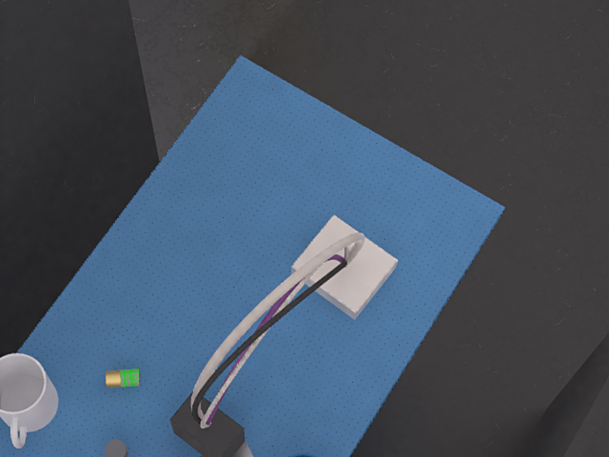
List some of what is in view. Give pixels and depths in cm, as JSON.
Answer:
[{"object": "mug", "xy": [23, 394], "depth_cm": 193.9}]

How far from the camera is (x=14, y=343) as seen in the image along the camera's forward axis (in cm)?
269.1

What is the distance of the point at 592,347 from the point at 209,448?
4.180ft

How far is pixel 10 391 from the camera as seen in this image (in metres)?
1.940

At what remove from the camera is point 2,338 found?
261.1 cm

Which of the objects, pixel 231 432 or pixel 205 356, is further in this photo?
pixel 205 356

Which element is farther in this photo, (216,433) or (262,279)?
(262,279)

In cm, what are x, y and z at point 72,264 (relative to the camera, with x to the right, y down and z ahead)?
(-49.9, 7.7, 275.1)

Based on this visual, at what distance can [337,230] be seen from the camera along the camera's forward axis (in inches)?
79.40

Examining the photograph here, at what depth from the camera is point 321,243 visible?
200.8 centimetres

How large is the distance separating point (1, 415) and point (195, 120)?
58.7 cm

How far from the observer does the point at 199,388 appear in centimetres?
171.4

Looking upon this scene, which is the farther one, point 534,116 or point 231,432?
point 534,116

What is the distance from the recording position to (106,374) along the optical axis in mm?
1932

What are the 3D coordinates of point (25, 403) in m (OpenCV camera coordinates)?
(-0.423, 0.264, 1.934)

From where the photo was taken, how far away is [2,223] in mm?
2302

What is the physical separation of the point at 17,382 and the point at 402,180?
0.689 m

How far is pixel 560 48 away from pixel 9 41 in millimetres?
1592
